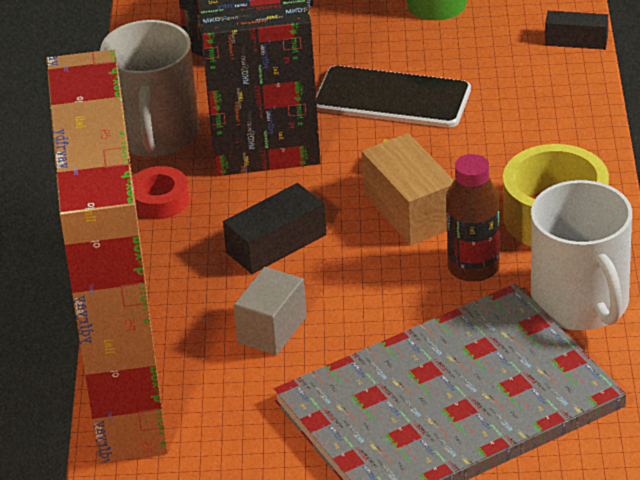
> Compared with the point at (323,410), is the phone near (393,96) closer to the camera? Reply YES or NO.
NO
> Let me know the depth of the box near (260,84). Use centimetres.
230cm
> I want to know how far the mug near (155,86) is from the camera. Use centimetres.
234cm
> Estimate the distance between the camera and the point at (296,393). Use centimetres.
211cm
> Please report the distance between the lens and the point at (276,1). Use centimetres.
229cm
